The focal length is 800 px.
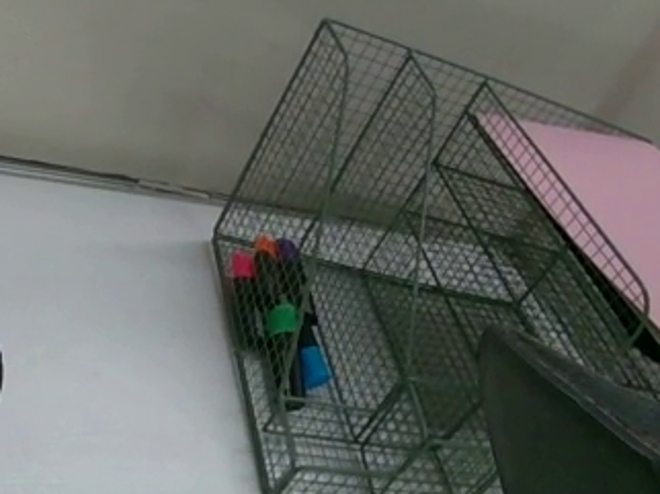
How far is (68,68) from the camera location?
2.354 ft

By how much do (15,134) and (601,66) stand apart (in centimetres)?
67.8

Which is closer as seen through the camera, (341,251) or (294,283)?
(294,283)

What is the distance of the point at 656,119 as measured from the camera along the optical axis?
38.50 inches

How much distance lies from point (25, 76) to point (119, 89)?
0.088 m

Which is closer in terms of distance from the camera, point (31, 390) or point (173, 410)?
point (31, 390)

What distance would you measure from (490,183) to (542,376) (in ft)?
2.632

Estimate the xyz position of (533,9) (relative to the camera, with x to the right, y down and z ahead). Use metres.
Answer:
(0.219, -0.256, 0.885)

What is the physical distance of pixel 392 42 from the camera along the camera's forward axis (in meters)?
0.791

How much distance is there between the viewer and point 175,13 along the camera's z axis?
2.374ft

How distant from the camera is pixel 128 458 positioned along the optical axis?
21.45 inches

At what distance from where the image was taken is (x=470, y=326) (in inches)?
34.68

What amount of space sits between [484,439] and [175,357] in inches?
11.74

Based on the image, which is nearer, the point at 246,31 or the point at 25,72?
the point at 25,72

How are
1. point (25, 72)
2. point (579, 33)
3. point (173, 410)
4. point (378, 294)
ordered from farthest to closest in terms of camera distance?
point (579, 33)
point (378, 294)
point (25, 72)
point (173, 410)

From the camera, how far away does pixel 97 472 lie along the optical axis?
20.64 inches

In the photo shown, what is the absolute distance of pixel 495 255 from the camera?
1037 millimetres

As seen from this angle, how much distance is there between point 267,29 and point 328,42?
0.219 feet

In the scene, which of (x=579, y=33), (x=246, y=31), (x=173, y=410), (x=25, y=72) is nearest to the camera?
(x=173, y=410)

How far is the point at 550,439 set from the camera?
11.7 cm

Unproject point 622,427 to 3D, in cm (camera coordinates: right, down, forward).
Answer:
(3.4, 2.1, 9.6)

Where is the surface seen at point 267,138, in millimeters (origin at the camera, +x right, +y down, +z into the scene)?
(-67, -115, 849)

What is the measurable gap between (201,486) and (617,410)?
0.495 meters
